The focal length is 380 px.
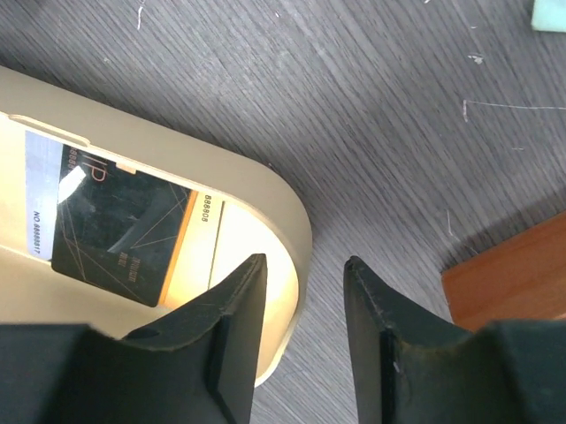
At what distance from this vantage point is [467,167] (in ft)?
0.48

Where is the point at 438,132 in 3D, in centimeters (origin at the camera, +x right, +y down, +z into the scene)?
(5.9, -3.0, 14.2)

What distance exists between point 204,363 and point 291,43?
0.373ft

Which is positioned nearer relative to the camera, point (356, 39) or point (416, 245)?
point (356, 39)

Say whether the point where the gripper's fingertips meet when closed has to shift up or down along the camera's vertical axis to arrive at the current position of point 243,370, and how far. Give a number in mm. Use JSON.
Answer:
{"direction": "down", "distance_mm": 22}

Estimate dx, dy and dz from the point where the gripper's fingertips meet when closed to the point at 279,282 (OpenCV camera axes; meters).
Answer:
(-0.009, 0.013, 0.030)

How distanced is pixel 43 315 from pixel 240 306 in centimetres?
13.8

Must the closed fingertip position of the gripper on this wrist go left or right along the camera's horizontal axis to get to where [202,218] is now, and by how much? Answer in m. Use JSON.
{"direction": "left", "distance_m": 0.042}

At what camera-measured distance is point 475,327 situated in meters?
0.13

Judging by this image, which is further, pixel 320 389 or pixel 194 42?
pixel 320 389

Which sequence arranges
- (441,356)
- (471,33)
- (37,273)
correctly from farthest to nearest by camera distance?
(37,273) > (471,33) > (441,356)

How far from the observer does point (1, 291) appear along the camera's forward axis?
0.19 meters

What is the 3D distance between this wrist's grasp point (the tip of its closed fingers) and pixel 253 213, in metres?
0.04

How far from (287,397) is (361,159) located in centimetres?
15.3

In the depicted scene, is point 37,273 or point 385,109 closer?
point 385,109

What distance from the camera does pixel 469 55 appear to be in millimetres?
128

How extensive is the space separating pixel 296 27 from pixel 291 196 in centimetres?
6.1

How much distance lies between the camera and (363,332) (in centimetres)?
9.1

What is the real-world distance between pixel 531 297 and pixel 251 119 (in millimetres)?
122

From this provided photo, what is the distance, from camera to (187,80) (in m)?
0.15

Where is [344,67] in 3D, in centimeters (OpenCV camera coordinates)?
(2.3, -5.2, 13.8)

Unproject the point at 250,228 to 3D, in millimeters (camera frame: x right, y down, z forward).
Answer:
(-14, 7, 169)

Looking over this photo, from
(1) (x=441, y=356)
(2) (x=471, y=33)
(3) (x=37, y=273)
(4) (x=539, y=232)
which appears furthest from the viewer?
(3) (x=37, y=273)

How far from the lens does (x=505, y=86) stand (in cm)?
13.1

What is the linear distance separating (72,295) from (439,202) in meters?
0.18

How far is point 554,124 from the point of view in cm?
13.3

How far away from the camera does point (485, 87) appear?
5.20 inches
